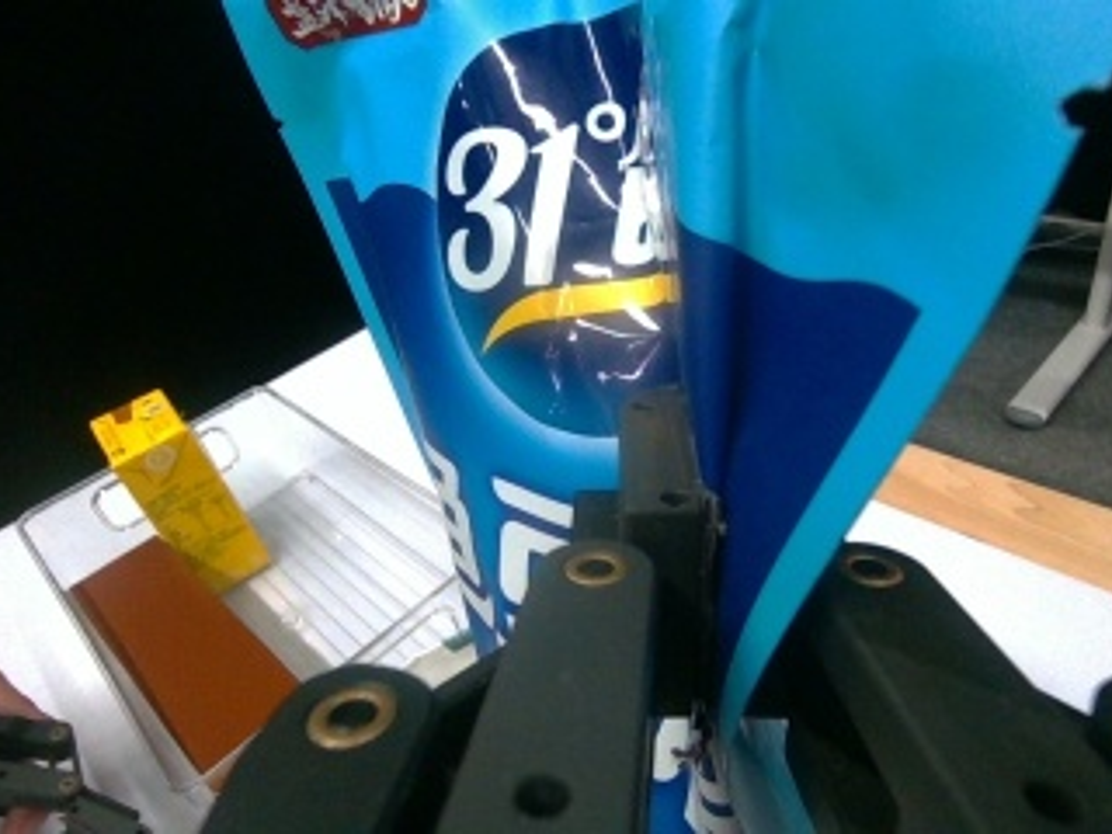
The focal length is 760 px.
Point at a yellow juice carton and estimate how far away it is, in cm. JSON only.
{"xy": [161, 463], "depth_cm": 40.3}
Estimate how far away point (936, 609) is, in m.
0.068
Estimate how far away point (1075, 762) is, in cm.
5.0
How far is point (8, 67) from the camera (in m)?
0.966
